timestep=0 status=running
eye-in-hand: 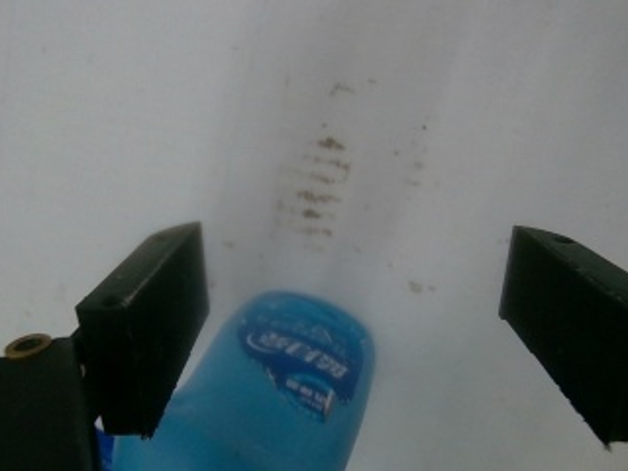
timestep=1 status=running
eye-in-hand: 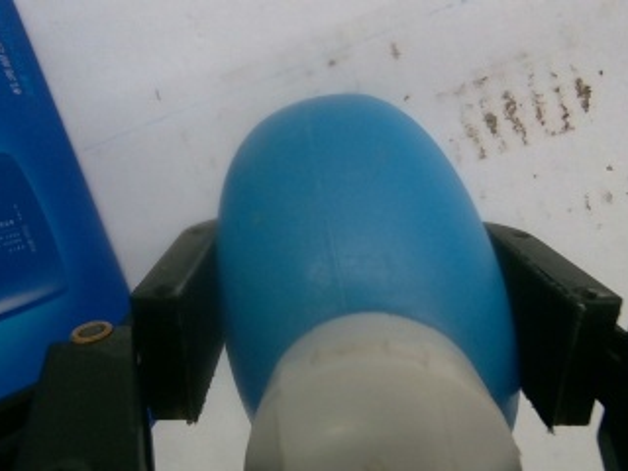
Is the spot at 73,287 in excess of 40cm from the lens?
no
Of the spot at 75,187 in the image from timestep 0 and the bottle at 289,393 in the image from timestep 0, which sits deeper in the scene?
spot at 75,187 in the image from timestep 0
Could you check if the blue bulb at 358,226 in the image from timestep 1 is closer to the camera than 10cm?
yes
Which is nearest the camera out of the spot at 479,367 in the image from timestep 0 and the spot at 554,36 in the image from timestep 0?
spot at 554,36 in the image from timestep 0
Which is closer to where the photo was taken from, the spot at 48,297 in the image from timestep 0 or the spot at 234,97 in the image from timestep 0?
spot at 234,97 in the image from timestep 0
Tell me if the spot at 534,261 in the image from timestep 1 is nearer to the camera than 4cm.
no
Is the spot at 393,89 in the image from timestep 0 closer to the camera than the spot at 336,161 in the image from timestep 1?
no
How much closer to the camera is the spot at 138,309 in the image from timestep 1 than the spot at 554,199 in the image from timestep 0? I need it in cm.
17.2
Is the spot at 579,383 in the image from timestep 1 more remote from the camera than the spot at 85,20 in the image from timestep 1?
no
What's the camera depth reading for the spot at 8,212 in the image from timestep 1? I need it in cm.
17.9
